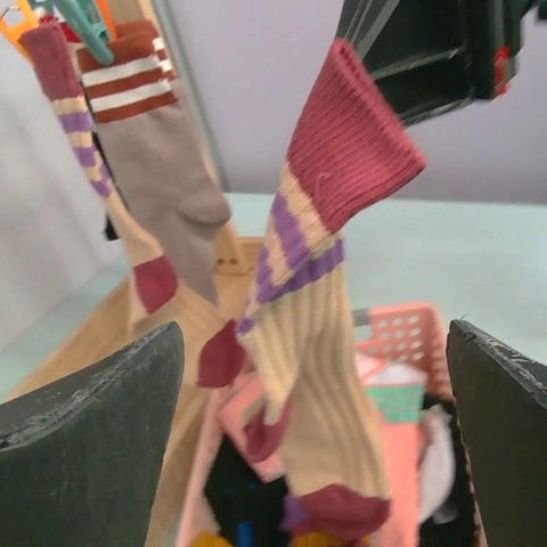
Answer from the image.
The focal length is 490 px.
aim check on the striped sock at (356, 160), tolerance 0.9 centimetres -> no
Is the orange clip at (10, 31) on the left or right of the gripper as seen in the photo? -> With the gripper as reference, the orange clip at (10, 31) sits to the left.
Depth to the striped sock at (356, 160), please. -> From the viewpoint of this photo, the striped sock at (356, 160) is 17.8 centimetres away.
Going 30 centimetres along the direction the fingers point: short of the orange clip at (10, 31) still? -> no
